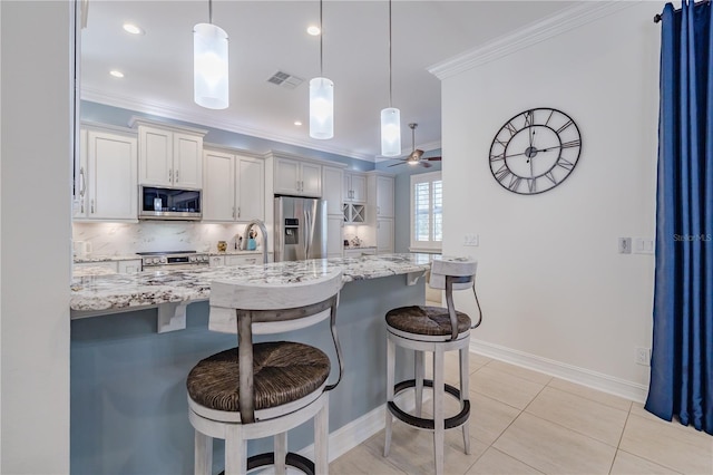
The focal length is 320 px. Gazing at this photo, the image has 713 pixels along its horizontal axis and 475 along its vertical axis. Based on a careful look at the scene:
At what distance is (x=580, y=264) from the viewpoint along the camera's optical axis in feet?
8.19

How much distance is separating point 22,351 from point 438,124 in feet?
17.0

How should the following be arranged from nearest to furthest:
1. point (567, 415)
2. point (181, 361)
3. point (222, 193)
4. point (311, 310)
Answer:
1. point (311, 310)
2. point (181, 361)
3. point (567, 415)
4. point (222, 193)

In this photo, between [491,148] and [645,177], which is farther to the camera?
[491,148]

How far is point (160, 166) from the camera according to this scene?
3.92 m

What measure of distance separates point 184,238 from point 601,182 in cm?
475

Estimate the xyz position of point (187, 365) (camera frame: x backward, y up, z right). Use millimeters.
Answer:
(-1208, -484, -641)

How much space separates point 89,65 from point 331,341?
3.76m

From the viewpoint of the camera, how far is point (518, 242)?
2838 millimetres

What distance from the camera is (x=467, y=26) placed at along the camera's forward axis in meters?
2.66

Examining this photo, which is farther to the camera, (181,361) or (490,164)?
(490,164)

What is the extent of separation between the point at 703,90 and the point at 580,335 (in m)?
1.78

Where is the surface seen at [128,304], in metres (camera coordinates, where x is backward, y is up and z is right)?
(-0.83, -0.18, -0.60)

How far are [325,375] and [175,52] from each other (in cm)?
340

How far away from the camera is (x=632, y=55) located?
225cm

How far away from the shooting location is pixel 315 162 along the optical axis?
5.36 metres

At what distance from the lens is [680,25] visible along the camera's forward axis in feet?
6.53

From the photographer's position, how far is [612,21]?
2.34 metres

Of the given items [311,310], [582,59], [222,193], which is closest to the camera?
[311,310]

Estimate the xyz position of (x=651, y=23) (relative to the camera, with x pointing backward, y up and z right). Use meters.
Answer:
(-2.17, 1.46, 2.01)

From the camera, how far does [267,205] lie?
490 cm

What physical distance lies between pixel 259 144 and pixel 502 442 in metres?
4.99

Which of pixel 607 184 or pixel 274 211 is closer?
pixel 607 184
